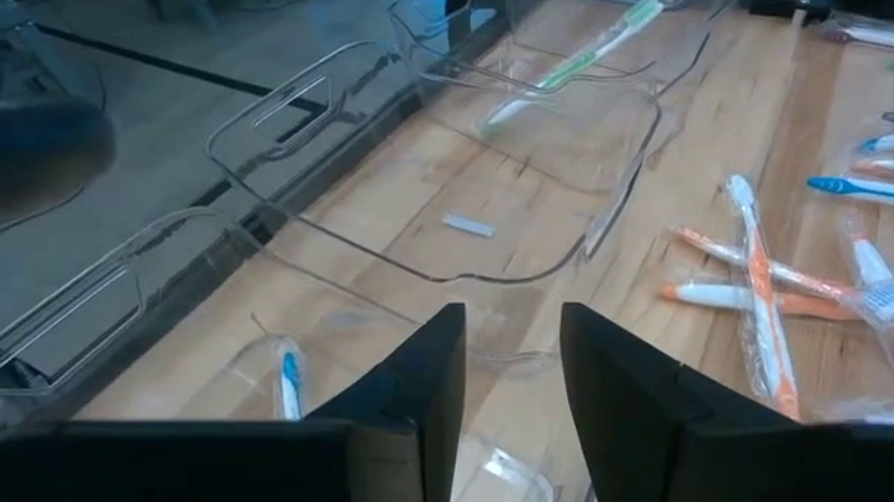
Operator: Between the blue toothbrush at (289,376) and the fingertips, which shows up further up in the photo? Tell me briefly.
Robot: In the photo, the fingertips appear further up.
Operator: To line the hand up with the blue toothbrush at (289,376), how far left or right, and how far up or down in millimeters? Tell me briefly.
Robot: Slide 124 millimetres to the left and 121 millimetres down.
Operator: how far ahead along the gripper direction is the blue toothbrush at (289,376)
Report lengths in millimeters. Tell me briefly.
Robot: Approx. 147 millimetres.
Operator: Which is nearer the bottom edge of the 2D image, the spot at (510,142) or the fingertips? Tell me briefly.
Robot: The fingertips are closer to the bottom edge than the spot at (510,142).
